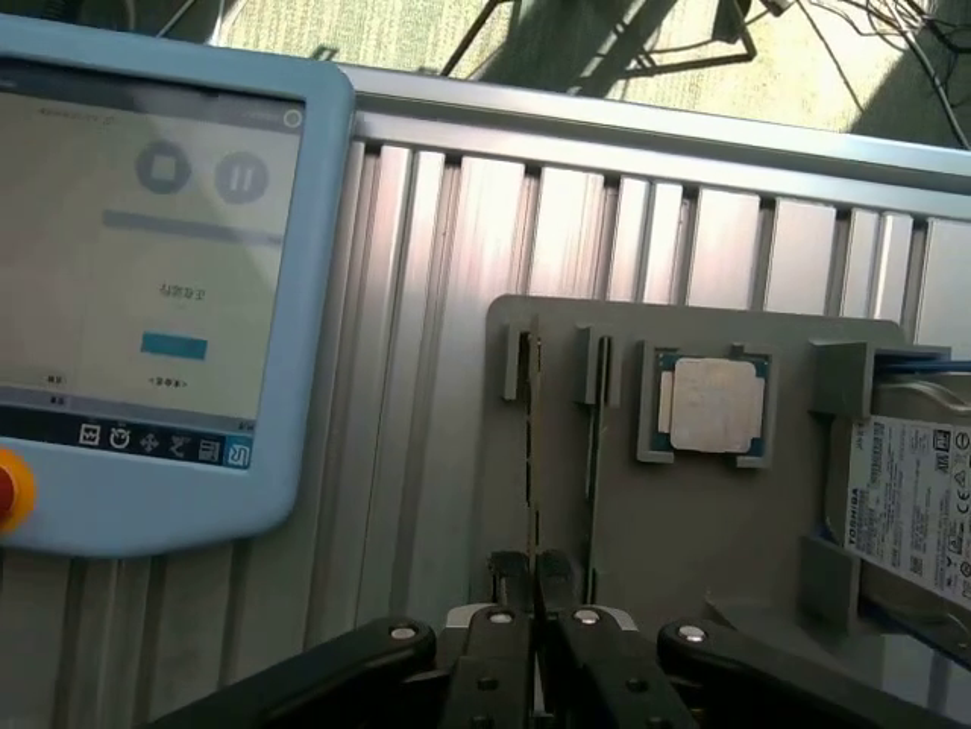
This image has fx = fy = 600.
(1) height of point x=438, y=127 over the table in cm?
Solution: 0.0 cm.
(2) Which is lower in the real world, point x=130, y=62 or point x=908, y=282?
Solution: Point x=908, y=282.
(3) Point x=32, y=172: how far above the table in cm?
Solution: 2.9 cm.
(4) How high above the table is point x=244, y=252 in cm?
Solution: 3.1 cm.
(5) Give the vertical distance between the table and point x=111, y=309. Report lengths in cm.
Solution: 3.1 cm.
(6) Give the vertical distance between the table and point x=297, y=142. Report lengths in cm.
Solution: 3.0 cm.
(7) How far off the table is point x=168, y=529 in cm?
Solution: 4.1 cm.
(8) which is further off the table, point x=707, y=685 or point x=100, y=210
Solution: Point x=707, y=685.
